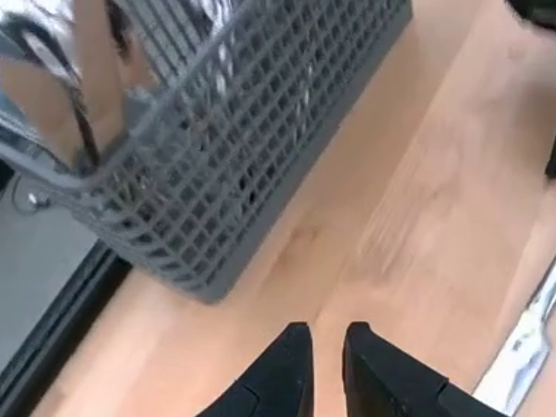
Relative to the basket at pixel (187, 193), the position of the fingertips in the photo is lower.
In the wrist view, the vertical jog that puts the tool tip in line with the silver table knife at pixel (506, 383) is 3 inches down.
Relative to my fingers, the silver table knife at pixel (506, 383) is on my right.
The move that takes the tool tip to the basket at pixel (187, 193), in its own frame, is 3 inches to the left, 0 inches up and 7 inches forward.
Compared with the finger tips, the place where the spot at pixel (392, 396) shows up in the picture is lower.
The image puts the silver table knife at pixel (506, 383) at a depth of 9 inches.
